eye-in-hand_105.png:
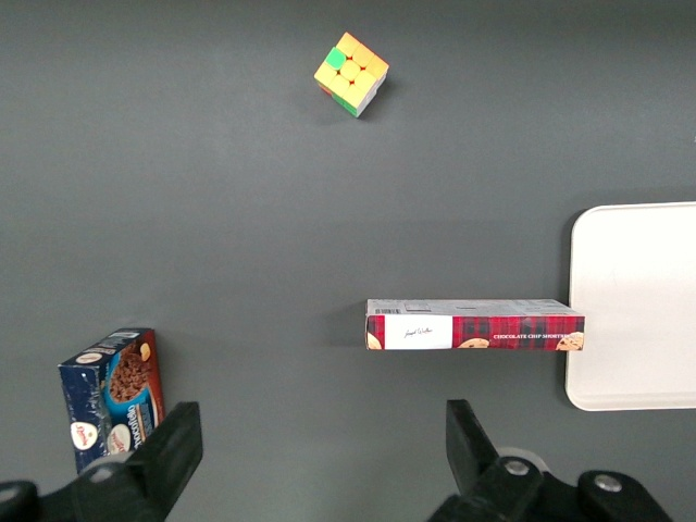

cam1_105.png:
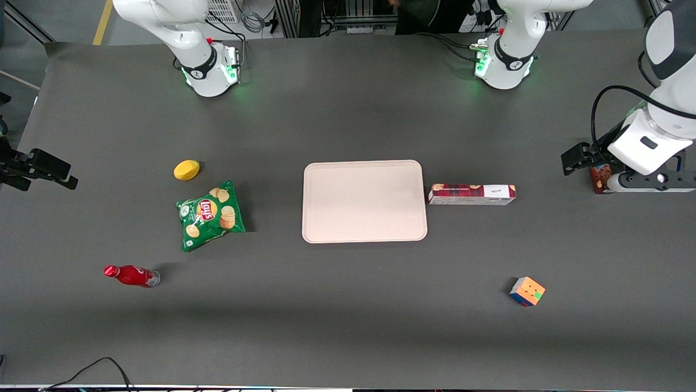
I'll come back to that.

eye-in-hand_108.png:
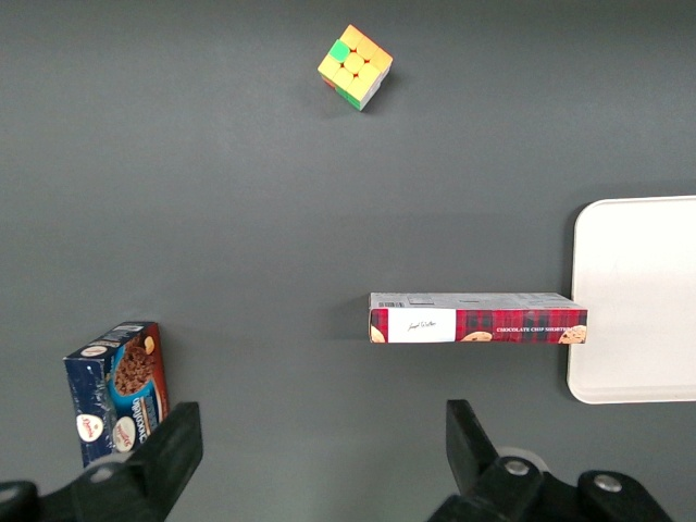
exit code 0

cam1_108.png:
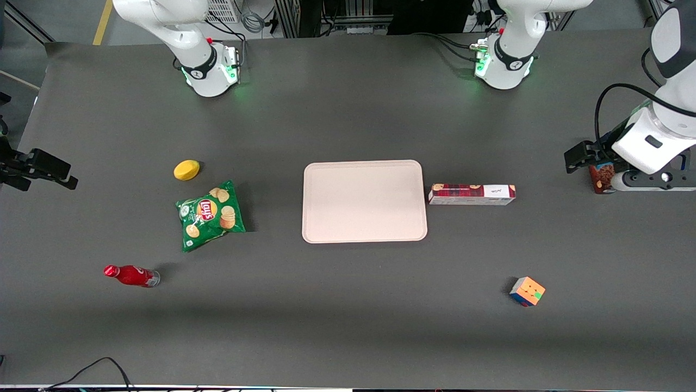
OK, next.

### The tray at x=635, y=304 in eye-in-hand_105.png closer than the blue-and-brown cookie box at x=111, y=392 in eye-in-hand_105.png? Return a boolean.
false

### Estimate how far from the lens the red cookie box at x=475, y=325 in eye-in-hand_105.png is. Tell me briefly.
About 17.8 in from the camera.

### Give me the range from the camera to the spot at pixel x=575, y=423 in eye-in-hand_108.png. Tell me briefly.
Depth: 22.3 in.

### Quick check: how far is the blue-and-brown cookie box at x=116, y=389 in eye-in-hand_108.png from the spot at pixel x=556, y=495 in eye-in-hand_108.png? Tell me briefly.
Roughly 18.4 in in a straight line.

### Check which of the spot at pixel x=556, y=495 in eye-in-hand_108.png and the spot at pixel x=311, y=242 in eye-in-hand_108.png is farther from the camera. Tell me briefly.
the spot at pixel x=311, y=242 in eye-in-hand_108.png

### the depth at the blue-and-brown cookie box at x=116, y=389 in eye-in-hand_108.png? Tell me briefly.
Depth: 17.7 in.

